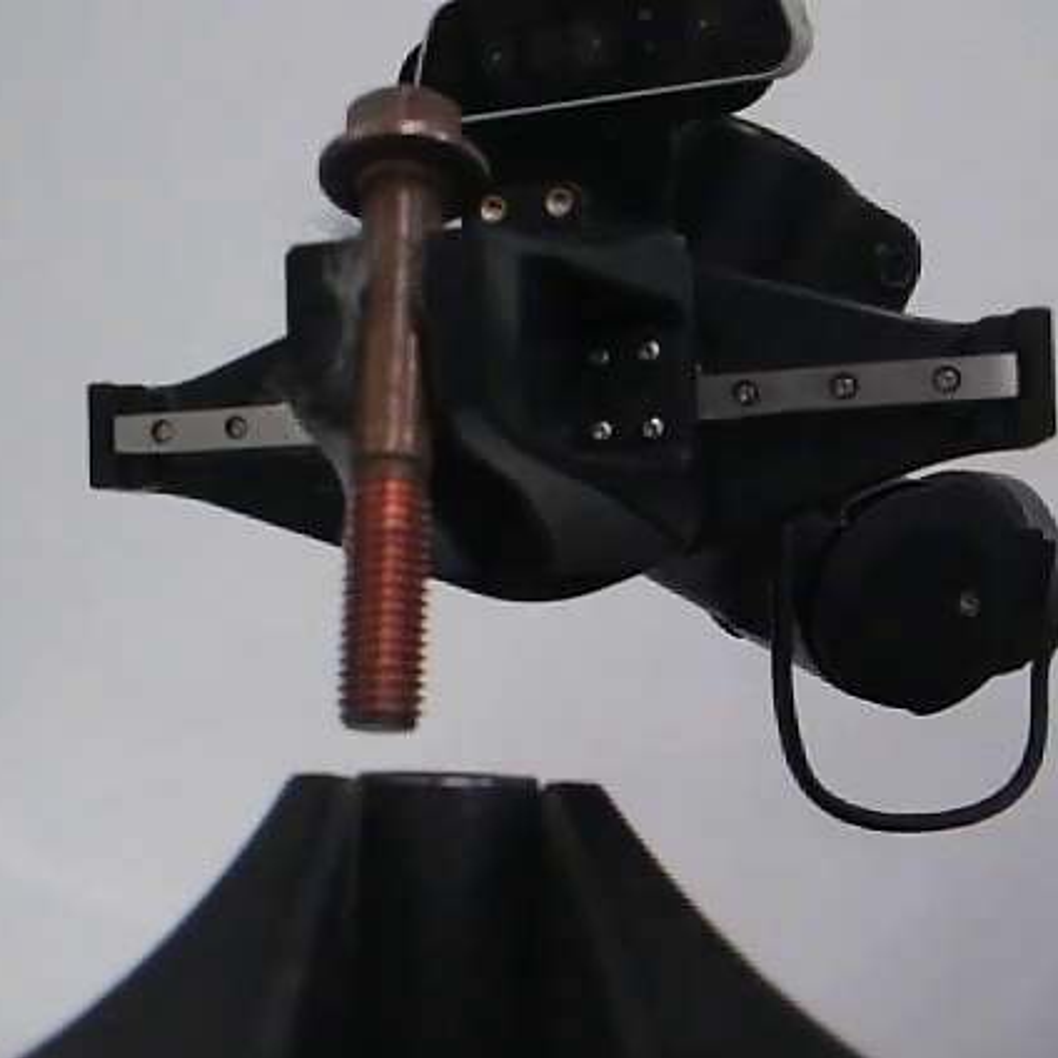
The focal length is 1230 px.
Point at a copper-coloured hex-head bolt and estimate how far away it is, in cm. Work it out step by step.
Position in the image: (402, 168)
Edges: (404, 86), (404, 729)
Span in pixels = 729 − 86 = 643 px
Real span ≈ 7.0 cm
Depth = focal length × real span ÷ span in pixels = 1230 × 7.0 ÷ 643 = 13.4 cm
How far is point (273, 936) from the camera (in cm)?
8.6
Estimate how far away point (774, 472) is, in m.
0.201
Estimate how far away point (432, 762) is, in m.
0.728
